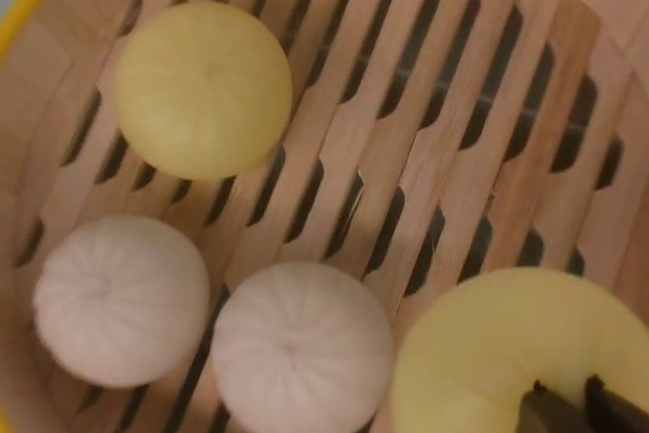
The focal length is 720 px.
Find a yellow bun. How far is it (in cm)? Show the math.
Pixel: (201, 72)
Edge pixels: (115, 90), (291, 90)
Size in pixels = 291 - 115 = 176 px
Physical size ≈ 5.3 cm
Distance = focal length · physical size / size in pixels = 720 · 5.3 / 176 = 21.7 cm
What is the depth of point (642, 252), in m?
0.210
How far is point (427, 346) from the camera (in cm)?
12.3
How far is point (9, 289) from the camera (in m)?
0.233
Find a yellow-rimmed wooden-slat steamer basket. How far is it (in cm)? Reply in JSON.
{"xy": [511, 138], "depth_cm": 22.8}
